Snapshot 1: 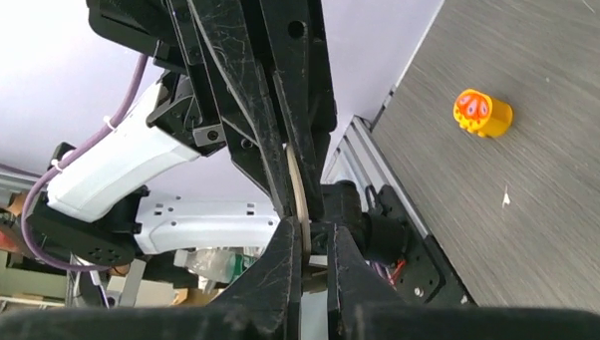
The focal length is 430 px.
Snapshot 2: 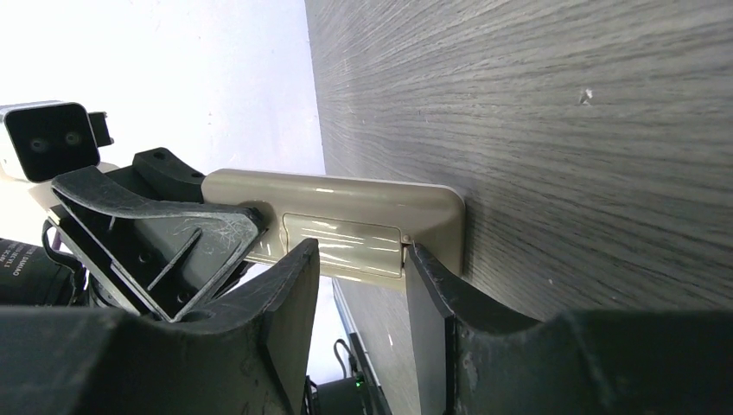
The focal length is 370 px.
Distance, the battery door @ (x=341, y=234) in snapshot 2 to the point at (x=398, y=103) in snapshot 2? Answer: ~3.6 inches.
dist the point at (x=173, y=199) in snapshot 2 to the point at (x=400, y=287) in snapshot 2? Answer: ~6.2 inches.
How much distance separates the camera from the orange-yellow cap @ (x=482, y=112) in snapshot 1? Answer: ~17.9 inches.
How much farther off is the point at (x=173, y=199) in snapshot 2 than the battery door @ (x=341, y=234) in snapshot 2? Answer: ~2.8 inches.
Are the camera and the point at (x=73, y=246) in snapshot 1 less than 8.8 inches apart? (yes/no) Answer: No.
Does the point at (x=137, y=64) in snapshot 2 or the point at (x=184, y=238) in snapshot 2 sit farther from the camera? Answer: The point at (x=137, y=64) in snapshot 2.
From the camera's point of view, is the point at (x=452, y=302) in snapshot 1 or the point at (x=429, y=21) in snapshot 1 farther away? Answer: The point at (x=429, y=21) in snapshot 1.
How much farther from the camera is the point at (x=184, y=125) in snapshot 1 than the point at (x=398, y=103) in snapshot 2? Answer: 5.1 inches.
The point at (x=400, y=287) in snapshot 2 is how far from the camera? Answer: ~6.2 inches.
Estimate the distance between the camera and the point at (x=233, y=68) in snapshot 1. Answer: ~7.2 inches.
